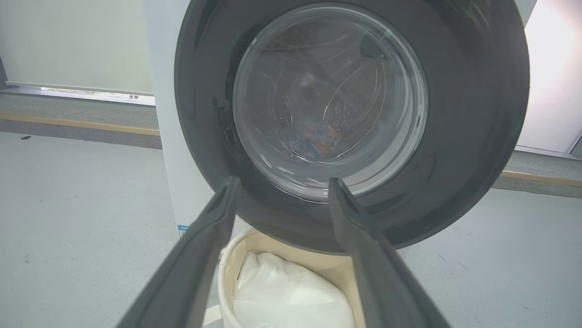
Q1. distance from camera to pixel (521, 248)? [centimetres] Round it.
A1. 80 centimetres.

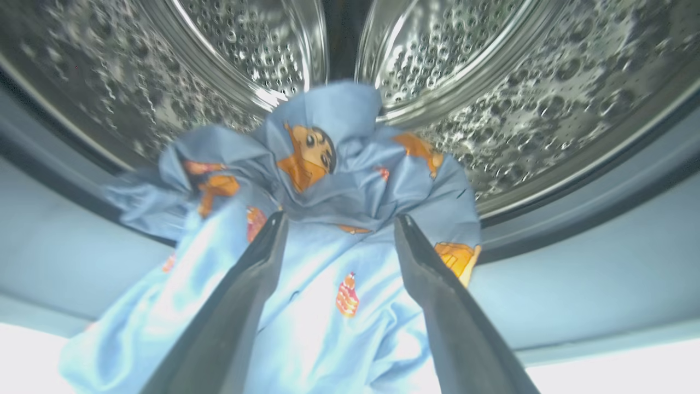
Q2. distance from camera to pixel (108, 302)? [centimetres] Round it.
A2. 15 centimetres.

